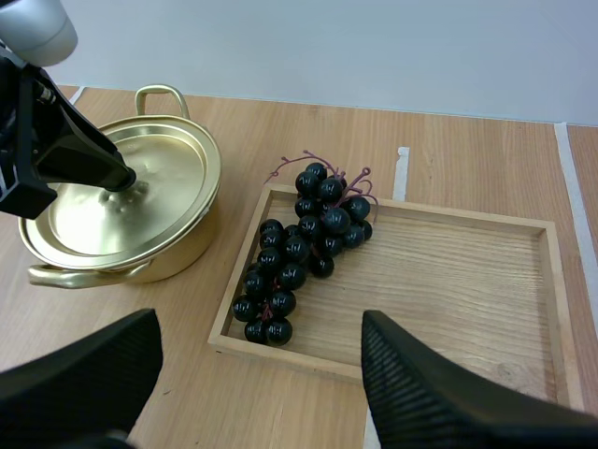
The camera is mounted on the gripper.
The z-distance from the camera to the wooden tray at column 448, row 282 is 302 mm.
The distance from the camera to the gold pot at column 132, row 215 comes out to 287 mm.
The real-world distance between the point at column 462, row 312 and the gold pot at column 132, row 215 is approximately 274 mm.
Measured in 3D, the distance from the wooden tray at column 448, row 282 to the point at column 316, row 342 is 122 mm.
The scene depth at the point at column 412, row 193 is 363 mm.
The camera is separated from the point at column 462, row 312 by 287 mm.
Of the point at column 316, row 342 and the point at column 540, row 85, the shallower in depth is the point at column 316, row 342.
